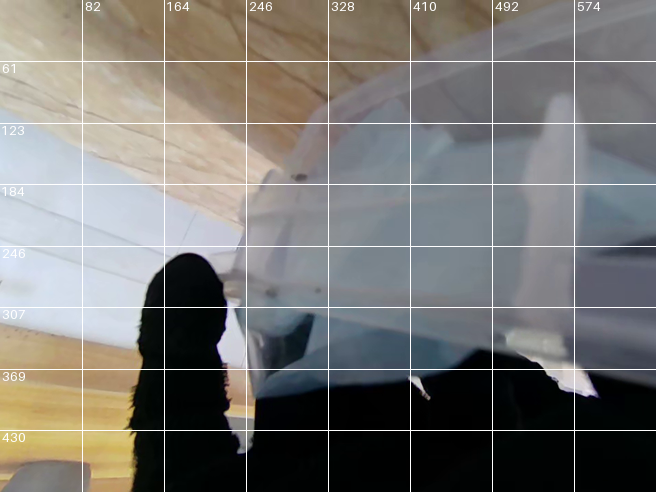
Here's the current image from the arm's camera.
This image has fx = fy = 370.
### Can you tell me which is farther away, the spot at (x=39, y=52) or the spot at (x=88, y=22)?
spot at (x=39, y=52)

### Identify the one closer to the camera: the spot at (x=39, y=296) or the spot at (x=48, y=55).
spot at (x=48, y=55)

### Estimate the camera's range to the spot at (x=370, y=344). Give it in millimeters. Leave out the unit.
95

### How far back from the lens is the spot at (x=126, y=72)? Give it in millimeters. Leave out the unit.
147

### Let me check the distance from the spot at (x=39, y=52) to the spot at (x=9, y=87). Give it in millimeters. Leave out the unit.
58

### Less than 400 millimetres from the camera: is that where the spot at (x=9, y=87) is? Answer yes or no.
Yes

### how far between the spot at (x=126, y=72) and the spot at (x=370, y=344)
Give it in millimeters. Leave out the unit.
136

